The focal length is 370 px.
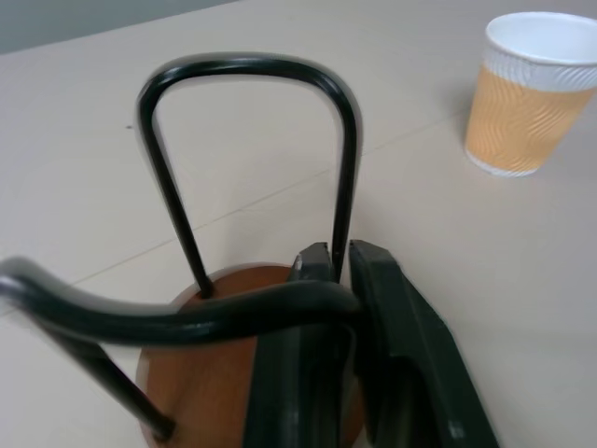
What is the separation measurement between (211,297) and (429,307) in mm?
133

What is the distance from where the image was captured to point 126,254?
236 millimetres

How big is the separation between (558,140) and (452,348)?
24.8cm

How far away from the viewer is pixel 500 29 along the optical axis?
243 millimetres

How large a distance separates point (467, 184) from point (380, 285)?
0.23 meters

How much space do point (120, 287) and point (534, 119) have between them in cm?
27.6

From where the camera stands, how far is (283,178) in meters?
0.28

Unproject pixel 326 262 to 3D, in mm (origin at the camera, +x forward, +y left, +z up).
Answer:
(83, -6, -8)

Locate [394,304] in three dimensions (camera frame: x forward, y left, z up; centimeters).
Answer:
(6.9, -1.8, -1.5)

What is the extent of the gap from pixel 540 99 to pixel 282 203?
0.17 meters

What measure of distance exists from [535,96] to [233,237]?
205 mm

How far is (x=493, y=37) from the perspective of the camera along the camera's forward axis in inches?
9.43

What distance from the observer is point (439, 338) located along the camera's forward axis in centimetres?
6.5

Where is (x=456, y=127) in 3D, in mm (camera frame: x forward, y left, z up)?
(313, -135, 84)

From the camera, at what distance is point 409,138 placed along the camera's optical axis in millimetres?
305

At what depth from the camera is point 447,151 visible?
11.52 inches

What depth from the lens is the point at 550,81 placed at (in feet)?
0.69

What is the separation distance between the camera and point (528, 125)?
234 mm
